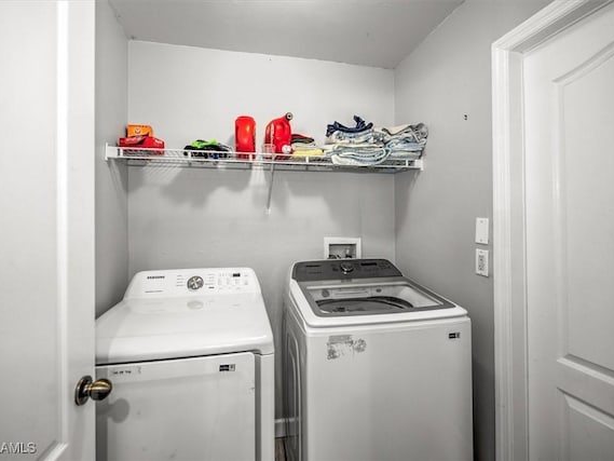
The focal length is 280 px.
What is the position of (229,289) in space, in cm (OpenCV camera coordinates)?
(-42, 32, 150)

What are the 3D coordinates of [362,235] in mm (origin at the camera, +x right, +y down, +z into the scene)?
(400, 39, 2036)

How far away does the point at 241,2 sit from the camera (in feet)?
4.63

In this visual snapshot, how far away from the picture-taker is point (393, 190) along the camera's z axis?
82.0 inches

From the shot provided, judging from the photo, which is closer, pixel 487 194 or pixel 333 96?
pixel 487 194

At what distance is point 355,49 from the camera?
1.82 meters

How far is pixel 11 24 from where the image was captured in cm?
53

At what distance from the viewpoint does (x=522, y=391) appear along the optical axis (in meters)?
1.19

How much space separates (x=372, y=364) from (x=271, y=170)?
125 centimetres

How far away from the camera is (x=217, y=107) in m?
1.80

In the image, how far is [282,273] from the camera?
1913mm

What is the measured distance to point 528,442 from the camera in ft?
3.85

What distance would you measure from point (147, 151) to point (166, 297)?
0.76 meters

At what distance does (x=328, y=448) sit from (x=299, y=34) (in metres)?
2.10

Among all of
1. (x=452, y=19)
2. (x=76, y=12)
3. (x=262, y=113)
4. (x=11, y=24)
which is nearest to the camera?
(x=11, y=24)

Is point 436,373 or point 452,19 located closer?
point 436,373

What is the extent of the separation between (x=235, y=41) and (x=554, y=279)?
2054 millimetres

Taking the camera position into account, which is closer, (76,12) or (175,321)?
(76,12)

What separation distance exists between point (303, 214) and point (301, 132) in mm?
564

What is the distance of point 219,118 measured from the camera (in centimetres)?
180

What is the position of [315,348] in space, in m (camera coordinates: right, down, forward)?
(0.03, 0.46, 1.08)

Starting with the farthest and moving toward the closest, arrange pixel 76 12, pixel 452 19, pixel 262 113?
pixel 262 113 → pixel 452 19 → pixel 76 12

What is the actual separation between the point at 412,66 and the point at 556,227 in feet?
4.38
